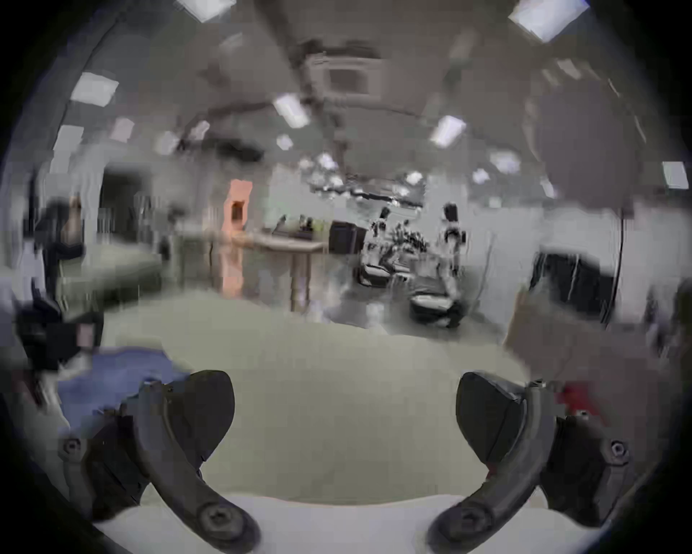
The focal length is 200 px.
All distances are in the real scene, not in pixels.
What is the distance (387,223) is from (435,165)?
3147 millimetres

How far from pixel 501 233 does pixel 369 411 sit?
314.3cm

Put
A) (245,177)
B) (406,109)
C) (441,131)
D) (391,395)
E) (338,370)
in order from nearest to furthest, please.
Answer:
(391,395) → (338,370) → (441,131) → (406,109) → (245,177)

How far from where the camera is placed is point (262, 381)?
0.555 meters

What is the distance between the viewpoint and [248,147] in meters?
5.517

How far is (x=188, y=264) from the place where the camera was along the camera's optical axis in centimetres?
226.3

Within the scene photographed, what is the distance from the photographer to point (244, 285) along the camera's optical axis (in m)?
3.135

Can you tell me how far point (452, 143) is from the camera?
4.782m

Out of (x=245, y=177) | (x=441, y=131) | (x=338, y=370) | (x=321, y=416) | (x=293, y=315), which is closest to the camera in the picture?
(x=321, y=416)

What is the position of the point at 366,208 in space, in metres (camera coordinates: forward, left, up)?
(8.011, -0.842, 2.794)

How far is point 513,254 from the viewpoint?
7.047 feet

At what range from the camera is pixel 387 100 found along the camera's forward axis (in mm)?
4387

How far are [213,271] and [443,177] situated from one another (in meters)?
6.390

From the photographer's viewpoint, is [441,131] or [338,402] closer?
[338,402]

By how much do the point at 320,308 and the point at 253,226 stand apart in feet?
18.539

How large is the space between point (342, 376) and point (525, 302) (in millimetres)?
977

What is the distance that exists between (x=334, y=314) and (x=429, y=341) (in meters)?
1.603

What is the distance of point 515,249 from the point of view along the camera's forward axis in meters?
2.104

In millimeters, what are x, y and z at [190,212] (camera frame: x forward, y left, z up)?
(6169, 6011, 2498)

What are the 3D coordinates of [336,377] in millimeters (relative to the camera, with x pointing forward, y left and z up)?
(641, 31, -337)

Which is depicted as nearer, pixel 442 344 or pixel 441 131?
pixel 442 344

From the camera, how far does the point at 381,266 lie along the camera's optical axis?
4.060 meters

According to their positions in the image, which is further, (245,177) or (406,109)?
(245,177)
